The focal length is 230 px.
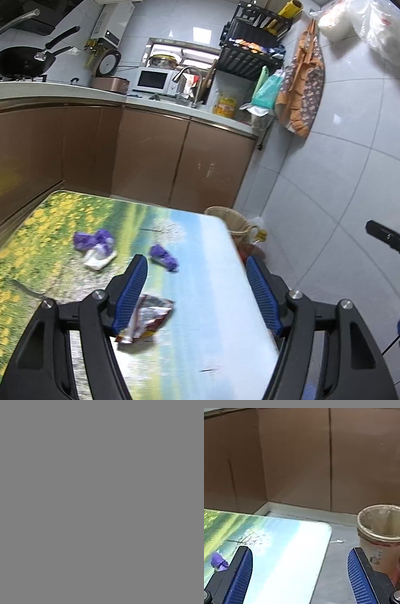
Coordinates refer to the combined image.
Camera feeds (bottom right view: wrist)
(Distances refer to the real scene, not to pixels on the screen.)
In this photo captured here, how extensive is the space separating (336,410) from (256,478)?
643mm

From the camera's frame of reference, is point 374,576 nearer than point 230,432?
Yes

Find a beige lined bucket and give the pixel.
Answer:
[387,534]

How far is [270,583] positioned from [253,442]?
103.5 cm

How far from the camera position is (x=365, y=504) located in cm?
128.3

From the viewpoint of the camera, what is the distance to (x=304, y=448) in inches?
49.80

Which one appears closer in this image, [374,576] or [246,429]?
[374,576]

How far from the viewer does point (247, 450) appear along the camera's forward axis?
1254 millimetres

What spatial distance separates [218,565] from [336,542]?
898mm

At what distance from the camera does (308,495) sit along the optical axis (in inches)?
55.37

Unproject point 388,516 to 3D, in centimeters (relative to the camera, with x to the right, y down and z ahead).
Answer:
(41.3, 5.4, 103.3)

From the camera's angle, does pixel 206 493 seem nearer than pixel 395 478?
Yes

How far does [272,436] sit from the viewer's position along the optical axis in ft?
4.286

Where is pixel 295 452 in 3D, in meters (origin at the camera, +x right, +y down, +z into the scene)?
(-0.036, -0.310, 1.300)

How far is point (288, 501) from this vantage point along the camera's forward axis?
4.893 feet

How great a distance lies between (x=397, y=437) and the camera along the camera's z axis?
3.377ft

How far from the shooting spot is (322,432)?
1176 mm

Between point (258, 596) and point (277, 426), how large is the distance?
106.7cm
